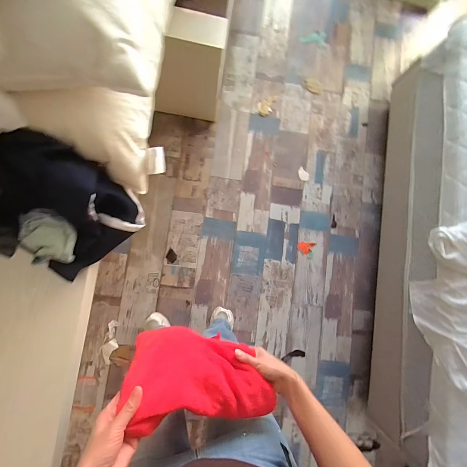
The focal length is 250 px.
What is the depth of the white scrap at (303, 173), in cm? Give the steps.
Edge pixels: (301, 166), (301, 181)
True size ≈ 8.1 cm
Size in the image = 181 - 166 = 15 px
Depth = focal length · true size / size in the image = 250 · 8.1 / 15 = 135.0 cm
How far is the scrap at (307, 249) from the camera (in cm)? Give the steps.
Edge pixels: (297, 245), (315, 245)
True size ≈ 9.8 cm
Size in the image = 315 - 297 = 18 px
Depth = focal length · true size / size in the image = 250 · 9.8 / 18 = 136.1 cm
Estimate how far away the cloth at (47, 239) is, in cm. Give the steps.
Edge pixels: (18, 236), (77, 236)
True size ≈ 11.5 cm
Size in the image = 77 - 18 = 59 px
Depth = focal length · true size / size in the image = 250 · 11.5 / 59 = 48.7 cm
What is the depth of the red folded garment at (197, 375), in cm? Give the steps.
Edge pixels: (117, 411), (271, 384)
True size ≈ 28.9 cm
Size in the image = √((271 - 117)² + (411 - 384)²) = 156 px
Depth = focal length · true size / size in the image = 250 · 28.9 / 156 = 46.3 cm
